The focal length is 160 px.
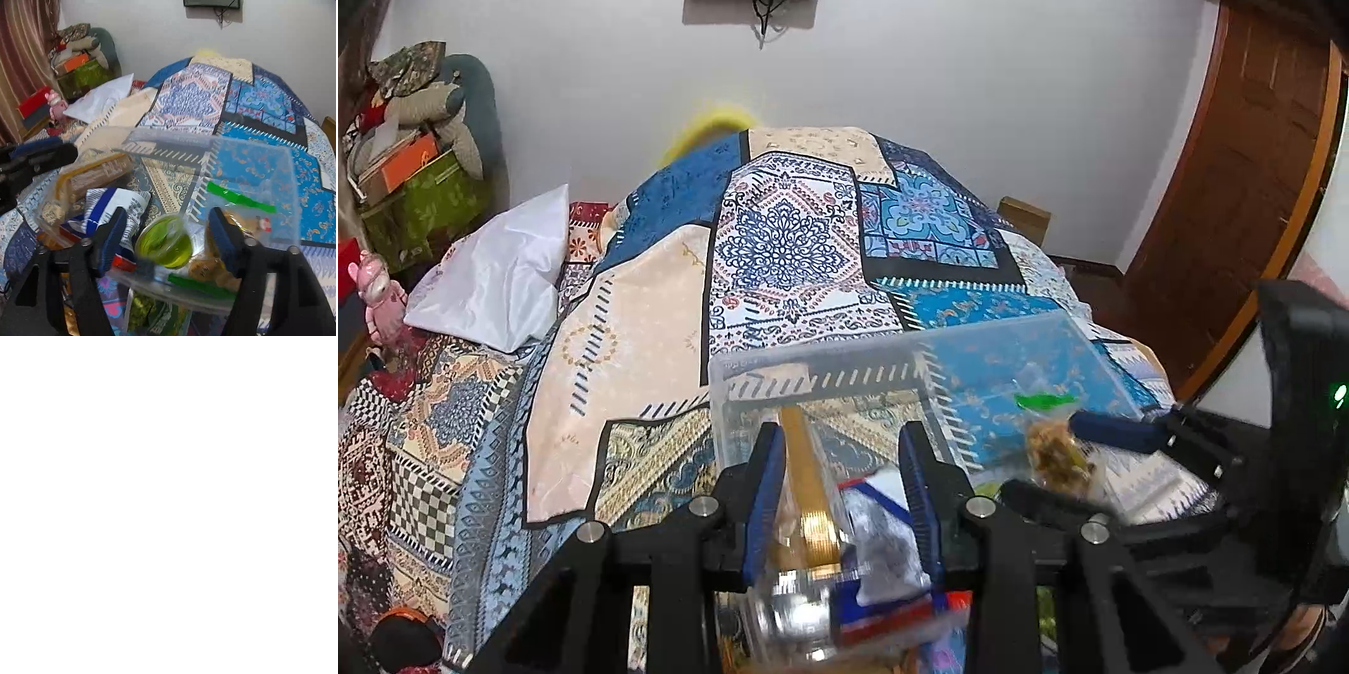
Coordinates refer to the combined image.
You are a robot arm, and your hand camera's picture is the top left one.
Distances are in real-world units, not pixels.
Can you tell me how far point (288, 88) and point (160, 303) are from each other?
0.649 meters

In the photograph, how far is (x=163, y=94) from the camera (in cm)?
38.2

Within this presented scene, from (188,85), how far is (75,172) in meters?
0.347

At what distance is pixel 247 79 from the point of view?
0.360 m

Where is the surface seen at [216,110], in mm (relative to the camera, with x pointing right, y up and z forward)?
(115, 137, 350)

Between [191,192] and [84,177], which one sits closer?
[84,177]

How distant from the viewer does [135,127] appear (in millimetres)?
336

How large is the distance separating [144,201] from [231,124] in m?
0.261

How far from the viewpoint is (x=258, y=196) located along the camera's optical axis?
0.607 feet

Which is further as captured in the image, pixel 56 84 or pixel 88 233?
pixel 56 84

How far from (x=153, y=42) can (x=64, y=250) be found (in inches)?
58.58

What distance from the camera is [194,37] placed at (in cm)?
91.1

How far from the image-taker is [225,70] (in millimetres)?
378

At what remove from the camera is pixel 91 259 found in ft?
0.205

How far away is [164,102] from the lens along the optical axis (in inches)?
14.89

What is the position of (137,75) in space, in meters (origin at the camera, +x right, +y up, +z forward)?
(-0.299, 0.916, 1.382)

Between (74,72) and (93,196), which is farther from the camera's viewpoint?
(74,72)
